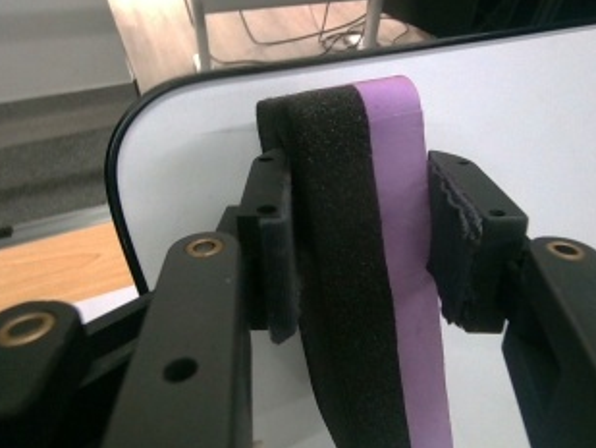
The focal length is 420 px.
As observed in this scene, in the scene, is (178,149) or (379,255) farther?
(178,149)

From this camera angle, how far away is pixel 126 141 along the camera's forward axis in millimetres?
129

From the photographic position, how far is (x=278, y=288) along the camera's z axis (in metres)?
0.084

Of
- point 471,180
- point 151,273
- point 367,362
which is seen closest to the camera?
point 471,180

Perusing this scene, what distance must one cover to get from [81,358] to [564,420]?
2.86 inches

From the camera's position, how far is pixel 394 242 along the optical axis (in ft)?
0.356

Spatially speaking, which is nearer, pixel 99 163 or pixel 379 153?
pixel 379 153

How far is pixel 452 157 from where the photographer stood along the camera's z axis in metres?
0.107

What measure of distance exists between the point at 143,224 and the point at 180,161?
23 millimetres

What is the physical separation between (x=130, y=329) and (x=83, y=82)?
1730 mm

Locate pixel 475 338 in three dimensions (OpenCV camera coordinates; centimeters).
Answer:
(8.0, 5.2, 18.2)

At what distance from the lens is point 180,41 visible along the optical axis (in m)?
1.697

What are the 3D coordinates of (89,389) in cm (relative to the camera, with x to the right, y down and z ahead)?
(-3.1, 2.5, 6.5)

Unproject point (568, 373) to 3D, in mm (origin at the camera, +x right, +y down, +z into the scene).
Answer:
(40, 22, 58)

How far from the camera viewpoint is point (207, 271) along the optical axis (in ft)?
0.233

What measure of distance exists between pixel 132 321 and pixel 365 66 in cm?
11.1

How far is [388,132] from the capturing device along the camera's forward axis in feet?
0.337

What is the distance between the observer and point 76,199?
1.303 m

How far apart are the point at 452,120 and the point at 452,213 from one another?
0.256 feet

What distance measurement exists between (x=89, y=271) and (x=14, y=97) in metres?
1.436

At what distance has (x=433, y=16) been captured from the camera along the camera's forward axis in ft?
5.722

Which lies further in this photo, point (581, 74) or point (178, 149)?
point (581, 74)

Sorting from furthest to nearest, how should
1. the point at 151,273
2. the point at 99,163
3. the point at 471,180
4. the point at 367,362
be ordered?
the point at 99,163 > the point at 151,273 > the point at 367,362 > the point at 471,180
